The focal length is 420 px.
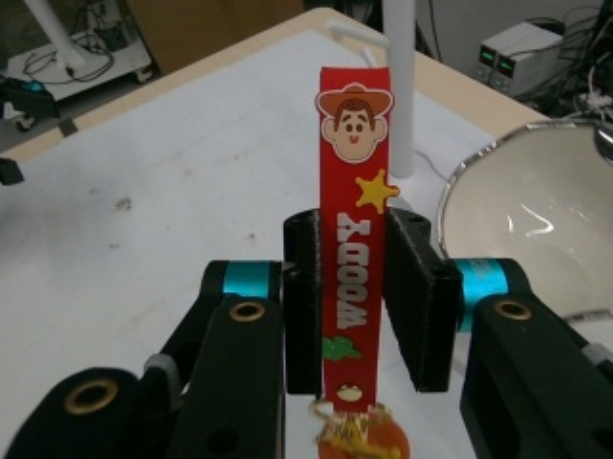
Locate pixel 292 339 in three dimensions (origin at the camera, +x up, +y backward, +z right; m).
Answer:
(-0.021, -0.080, -0.003)

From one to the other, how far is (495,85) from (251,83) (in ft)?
3.757

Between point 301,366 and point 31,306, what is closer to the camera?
point 301,366

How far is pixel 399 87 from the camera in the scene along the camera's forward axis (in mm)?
297

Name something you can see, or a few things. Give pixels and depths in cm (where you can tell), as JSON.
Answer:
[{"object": "strap", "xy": [351, 230], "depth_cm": 10.2}, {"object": "post", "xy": [399, 87]}, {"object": "bowl", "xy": [566, 220], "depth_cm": 27.0}, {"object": "charm", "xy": [355, 435], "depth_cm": 13.4}]

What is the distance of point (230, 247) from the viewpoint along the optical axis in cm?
36.7

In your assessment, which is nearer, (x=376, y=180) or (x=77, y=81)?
(x=376, y=180)

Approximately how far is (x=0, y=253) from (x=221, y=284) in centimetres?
44.8

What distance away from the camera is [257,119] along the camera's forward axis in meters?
0.483

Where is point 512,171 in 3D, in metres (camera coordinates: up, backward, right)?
(0.038, -0.268, 0.134)

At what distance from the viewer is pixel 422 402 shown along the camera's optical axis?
0.259 meters

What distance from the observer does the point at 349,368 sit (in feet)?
0.406

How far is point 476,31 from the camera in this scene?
1787mm

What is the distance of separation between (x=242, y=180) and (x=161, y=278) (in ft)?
0.410

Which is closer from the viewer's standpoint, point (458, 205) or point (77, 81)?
point (458, 205)

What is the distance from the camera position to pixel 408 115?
0.321 metres

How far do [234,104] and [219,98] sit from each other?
30mm

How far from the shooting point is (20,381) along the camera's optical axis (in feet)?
1.057
